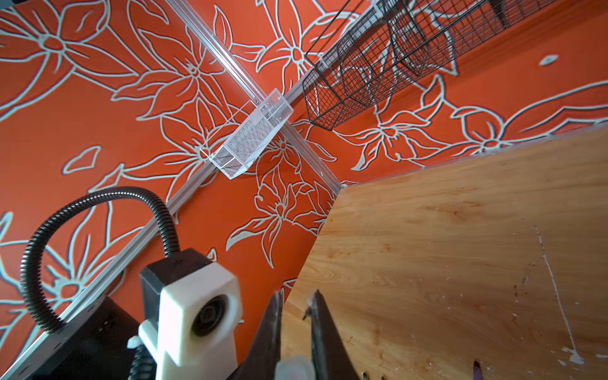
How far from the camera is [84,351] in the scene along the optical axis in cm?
13.0

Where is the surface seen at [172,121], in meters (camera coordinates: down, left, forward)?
(-0.168, 0.356, 0.610)

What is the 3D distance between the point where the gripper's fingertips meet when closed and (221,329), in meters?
0.042

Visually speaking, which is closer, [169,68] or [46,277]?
[46,277]

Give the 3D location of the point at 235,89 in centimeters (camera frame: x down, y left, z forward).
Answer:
(-30.8, 21.4, 74.0)

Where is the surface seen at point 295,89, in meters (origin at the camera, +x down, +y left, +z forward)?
(-0.270, 0.004, 0.652)

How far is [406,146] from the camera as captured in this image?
0.622 metres

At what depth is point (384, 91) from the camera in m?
0.542

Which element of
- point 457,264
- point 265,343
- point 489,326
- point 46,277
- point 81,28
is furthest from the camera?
point 81,28

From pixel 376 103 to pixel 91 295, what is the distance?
30.83 inches

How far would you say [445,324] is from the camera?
33.8 cm

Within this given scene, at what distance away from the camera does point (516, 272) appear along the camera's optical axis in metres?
0.319

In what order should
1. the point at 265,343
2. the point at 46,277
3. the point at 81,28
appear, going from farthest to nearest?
the point at 81,28, the point at 46,277, the point at 265,343

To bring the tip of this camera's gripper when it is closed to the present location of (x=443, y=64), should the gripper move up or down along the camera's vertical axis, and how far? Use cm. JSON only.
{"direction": "up", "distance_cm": 28.4}

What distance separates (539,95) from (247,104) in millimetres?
735

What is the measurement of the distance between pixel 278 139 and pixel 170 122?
351 millimetres

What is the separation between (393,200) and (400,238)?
0.441 feet

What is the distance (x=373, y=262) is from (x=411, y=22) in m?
0.487

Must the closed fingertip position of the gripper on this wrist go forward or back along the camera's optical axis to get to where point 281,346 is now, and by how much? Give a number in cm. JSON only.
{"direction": "back", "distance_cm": 2.9}

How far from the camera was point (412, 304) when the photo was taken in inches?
15.47

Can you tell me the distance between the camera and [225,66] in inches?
28.62

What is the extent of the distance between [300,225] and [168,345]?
0.707 metres

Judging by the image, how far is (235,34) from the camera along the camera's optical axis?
2.162 ft

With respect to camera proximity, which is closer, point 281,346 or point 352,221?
point 281,346

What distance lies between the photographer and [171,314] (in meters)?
0.091

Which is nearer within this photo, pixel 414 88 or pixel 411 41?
pixel 411 41

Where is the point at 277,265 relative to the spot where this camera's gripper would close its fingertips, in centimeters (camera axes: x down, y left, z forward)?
(20.5, 6.3, 61.6)
